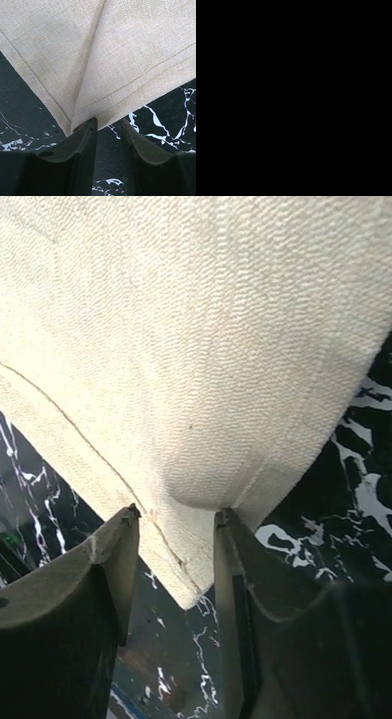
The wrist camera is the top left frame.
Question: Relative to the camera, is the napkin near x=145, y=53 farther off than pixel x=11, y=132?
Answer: no

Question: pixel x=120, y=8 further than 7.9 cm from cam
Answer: yes

